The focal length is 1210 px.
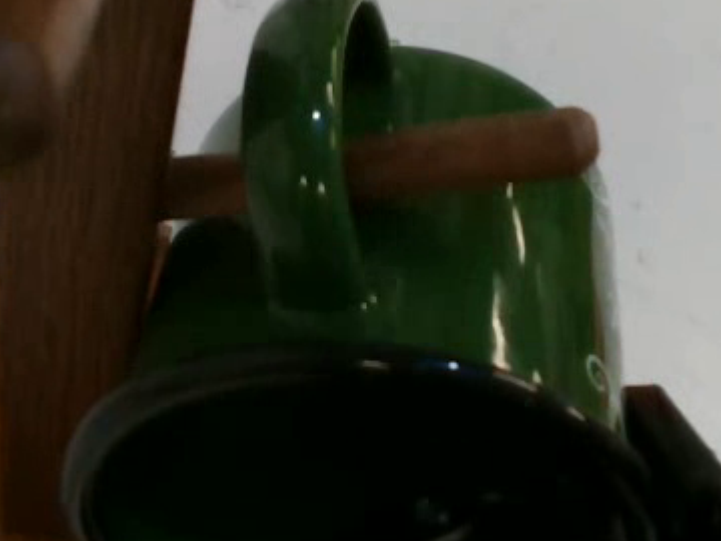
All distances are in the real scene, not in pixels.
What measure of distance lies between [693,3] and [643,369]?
0.168 meters

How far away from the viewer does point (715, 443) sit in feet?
1.166

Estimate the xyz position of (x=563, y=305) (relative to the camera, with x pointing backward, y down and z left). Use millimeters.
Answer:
(-154, 5, -26)

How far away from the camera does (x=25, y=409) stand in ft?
0.739

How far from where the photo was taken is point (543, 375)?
0.144m

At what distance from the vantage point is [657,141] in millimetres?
415

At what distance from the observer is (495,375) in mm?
139

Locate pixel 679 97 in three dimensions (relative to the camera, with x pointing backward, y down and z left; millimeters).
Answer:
(-428, -62, -114)

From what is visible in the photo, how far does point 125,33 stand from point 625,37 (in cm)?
33.0

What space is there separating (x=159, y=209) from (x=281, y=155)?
42 millimetres

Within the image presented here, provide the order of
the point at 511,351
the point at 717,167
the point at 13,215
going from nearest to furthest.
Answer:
the point at 511,351 < the point at 13,215 < the point at 717,167

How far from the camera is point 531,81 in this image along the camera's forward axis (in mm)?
415

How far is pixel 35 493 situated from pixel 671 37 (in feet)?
0.957

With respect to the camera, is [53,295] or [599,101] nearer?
[53,295]

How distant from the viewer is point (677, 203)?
1.317 feet

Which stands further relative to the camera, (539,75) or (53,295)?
(539,75)

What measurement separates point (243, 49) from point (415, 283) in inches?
10.35

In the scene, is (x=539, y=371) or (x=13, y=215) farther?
(x=13, y=215)

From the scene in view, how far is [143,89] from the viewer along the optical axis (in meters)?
0.146

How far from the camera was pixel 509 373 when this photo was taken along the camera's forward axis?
0.140 meters

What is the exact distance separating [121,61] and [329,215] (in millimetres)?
32

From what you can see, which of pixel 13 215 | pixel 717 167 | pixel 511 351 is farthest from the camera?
pixel 717 167

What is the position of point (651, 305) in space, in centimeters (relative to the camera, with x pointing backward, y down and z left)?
(-37.7, 1.1, -9.1)
